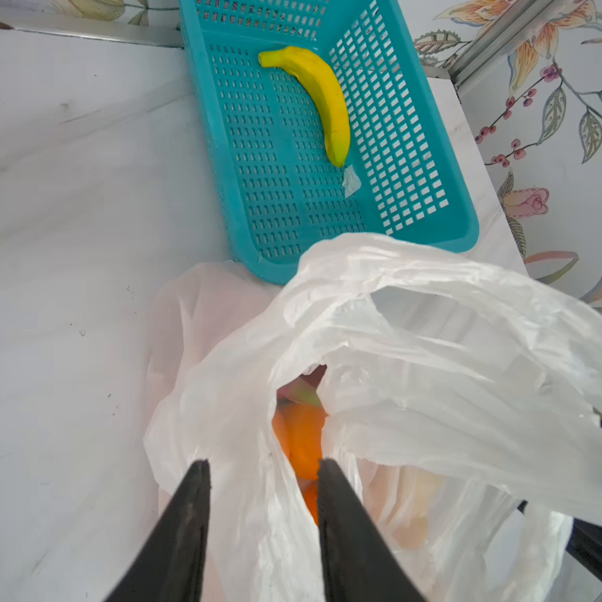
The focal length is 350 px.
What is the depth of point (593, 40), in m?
0.49
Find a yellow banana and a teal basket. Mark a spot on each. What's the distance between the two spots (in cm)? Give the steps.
Yellow banana: at (302, 64), depth: about 42.4 cm
Teal basket: at (285, 204), depth: about 39.1 cm
Gap across the image: about 16.8 cm
Depth gap = 42.4 - 39.1 = 3.3 cm
Distance = sqrt(gap across the image^2 + depth gap^2) = sqrt(16.8^2 + 3.3^2) = 17.1 cm
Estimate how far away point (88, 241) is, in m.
0.30
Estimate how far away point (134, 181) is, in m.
0.33
